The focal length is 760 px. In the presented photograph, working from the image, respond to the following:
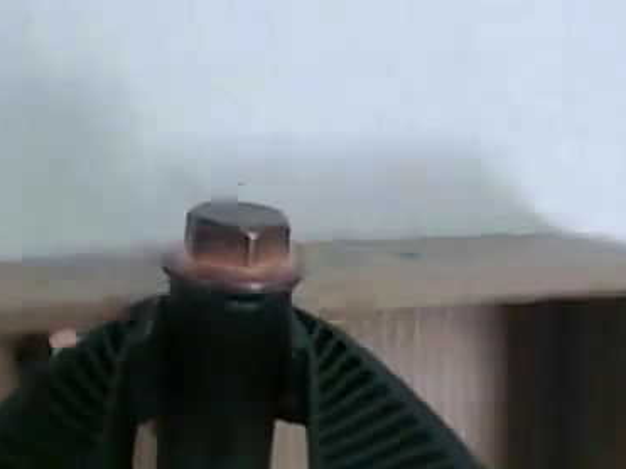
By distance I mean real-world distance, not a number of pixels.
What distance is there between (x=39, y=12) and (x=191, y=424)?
8.8cm

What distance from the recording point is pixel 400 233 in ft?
0.600

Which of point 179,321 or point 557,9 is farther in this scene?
point 557,9

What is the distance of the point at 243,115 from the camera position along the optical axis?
0.166 meters

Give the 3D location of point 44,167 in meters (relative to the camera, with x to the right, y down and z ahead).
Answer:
(-0.057, -0.014, 0.159)

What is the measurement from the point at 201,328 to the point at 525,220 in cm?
10.0

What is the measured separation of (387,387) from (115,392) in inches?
1.51

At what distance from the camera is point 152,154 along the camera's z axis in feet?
0.536

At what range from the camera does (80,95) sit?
0.156 meters

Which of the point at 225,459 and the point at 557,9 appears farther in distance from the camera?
the point at 557,9

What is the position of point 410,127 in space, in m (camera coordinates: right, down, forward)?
(0.022, -0.025, 0.176)

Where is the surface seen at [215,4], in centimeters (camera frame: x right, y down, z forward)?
(-2.1, -4.9, 15.8)

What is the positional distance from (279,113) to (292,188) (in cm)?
1.7

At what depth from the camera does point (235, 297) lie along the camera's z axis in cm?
11.6

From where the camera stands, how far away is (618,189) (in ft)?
0.631

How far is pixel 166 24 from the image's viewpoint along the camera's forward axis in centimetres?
15.7

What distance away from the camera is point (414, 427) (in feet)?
0.339

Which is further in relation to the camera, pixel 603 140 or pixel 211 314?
pixel 603 140

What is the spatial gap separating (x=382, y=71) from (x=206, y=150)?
43mm

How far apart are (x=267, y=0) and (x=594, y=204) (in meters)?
0.094

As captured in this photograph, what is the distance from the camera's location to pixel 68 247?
165 millimetres
